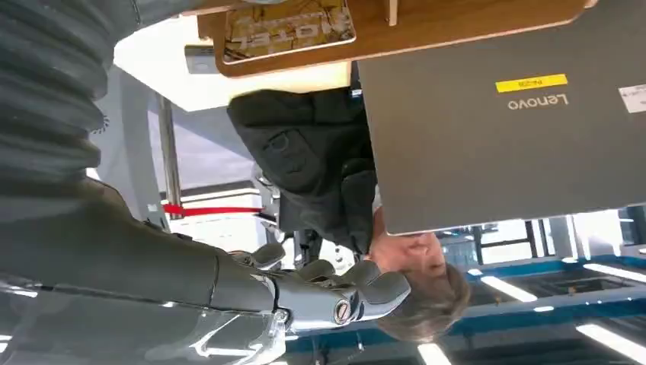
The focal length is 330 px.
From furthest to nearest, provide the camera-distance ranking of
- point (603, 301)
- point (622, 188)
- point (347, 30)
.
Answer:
point (603, 301)
point (622, 188)
point (347, 30)

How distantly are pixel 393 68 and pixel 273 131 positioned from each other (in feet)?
1.056

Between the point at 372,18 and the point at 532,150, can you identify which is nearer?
the point at 372,18

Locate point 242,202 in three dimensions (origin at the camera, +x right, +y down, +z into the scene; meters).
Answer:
(-1.277, 0.285, 5.217)

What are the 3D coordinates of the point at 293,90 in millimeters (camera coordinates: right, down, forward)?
(-57, -178, 625)

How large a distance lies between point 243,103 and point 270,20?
19.57 inches

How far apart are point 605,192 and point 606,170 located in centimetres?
2.4

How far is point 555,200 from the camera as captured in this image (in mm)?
323

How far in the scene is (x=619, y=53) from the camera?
0.367m

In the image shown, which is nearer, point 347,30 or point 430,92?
point 347,30

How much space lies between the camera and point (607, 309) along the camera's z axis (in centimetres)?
393.8

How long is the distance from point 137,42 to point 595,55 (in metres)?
0.541

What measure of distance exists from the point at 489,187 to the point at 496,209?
0.023 metres

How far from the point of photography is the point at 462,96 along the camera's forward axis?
36.0 cm

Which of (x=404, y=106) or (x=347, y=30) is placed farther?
(x=404, y=106)

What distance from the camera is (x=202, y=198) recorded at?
529.0 centimetres

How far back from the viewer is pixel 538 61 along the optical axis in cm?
36.9

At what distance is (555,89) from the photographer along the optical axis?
0.359 meters

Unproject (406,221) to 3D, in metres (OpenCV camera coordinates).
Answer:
(0.081, 0.036, 0.325)

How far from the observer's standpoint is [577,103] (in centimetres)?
35.3

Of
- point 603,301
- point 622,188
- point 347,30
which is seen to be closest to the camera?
point 347,30

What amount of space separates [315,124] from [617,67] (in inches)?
17.76

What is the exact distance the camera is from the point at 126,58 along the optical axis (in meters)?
0.433
